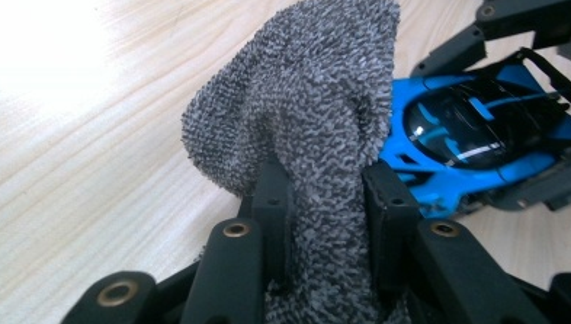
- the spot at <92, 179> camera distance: 7 inches
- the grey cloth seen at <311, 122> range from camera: 3 inches
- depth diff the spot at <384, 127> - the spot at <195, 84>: -5 inches
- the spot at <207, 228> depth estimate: 7 inches
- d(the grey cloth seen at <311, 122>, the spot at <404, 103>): 3 inches
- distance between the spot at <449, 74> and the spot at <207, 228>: 6 inches
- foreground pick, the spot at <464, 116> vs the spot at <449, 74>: the spot at <464, 116>
